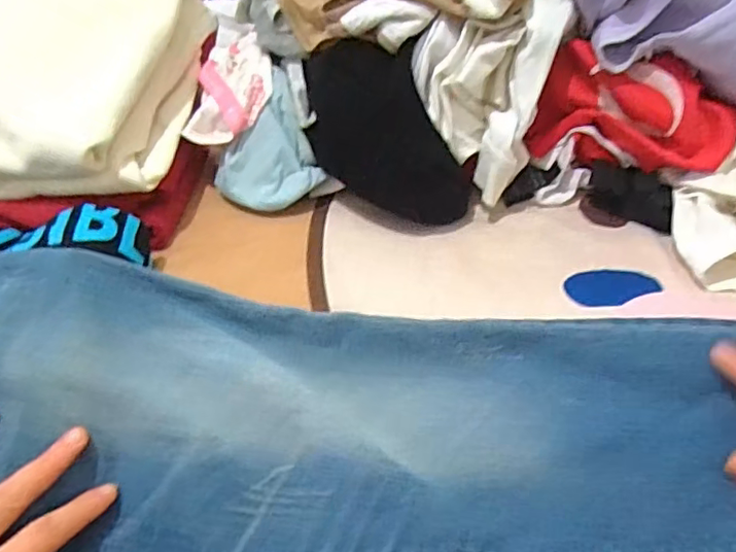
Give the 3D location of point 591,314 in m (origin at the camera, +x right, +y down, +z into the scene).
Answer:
(0.162, 0.028, 0.440)

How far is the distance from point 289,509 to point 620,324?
0.251 metres

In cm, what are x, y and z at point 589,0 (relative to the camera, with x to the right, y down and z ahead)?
(18.1, -22.6, 49.7)

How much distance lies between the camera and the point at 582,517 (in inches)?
13.83

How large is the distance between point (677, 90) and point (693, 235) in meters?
0.114

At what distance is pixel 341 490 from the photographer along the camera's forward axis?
364 millimetres

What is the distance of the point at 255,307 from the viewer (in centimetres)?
43.2

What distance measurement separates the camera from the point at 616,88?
0.497m

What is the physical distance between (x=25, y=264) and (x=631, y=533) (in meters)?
0.424

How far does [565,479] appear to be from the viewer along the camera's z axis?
1.208 feet

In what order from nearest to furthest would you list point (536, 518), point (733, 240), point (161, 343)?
point (536, 518), point (161, 343), point (733, 240)

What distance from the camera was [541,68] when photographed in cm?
48.3

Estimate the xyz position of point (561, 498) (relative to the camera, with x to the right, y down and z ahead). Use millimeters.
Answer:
(115, 132, 359)

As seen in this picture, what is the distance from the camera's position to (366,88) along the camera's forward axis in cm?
54.6

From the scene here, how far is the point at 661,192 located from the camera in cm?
50.1

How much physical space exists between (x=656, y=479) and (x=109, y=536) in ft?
1.074

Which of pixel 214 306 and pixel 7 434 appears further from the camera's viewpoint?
pixel 214 306

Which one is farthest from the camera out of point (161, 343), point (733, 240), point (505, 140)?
point (505, 140)

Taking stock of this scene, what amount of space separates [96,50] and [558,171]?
418mm

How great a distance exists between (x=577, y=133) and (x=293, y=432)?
348mm

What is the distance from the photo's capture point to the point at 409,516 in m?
0.345

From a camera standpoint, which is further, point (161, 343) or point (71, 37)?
point (71, 37)

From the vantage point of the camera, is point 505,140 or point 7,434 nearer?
point 7,434
